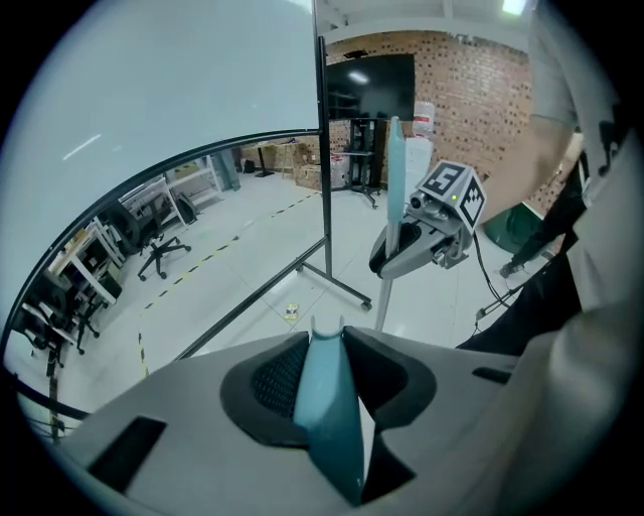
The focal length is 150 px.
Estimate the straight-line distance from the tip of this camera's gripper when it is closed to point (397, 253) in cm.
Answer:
13.5

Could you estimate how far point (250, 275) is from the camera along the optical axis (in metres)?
1.06

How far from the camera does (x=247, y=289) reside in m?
0.96

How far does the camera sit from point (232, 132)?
234 mm

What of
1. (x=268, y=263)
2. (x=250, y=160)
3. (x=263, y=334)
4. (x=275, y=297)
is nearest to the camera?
(x=263, y=334)

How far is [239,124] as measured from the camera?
235 millimetres

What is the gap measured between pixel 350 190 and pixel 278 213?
1.19 metres

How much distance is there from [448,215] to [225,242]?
1.69 metres

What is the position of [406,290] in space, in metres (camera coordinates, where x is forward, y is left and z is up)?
(0.915, -0.543, -0.239)

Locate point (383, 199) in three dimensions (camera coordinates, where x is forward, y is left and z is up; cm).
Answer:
(200.6, -85.5, 79.3)

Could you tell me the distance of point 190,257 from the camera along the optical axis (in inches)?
48.53

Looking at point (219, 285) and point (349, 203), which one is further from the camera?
point (349, 203)

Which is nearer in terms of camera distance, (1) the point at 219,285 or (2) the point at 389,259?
(2) the point at 389,259

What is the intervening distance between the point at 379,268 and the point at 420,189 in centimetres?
13.4

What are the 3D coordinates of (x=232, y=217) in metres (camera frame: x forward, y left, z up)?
(1.785, 1.194, 0.492)

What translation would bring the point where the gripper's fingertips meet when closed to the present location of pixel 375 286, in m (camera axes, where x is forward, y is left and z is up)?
(0.844, -0.333, -0.158)

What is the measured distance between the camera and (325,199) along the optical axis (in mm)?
578

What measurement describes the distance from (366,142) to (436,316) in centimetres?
201.4

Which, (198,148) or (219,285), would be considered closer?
(198,148)

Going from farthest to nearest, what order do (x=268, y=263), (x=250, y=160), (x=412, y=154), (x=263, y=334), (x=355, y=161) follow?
(x=250, y=160) → (x=355, y=161) → (x=412, y=154) → (x=268, y=263) → (x=263, y=334)

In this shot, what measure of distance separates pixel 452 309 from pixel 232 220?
7.666 feet

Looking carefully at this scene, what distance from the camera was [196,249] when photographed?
1.32 m

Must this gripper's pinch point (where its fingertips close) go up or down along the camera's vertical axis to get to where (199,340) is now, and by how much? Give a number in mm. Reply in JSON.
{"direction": "down", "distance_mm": 212}

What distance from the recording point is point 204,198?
7.070ft

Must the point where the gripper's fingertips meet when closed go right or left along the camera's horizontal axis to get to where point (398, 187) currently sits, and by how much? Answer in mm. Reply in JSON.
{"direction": "right", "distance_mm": 76}

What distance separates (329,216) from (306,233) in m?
0.82

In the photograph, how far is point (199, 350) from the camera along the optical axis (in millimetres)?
639
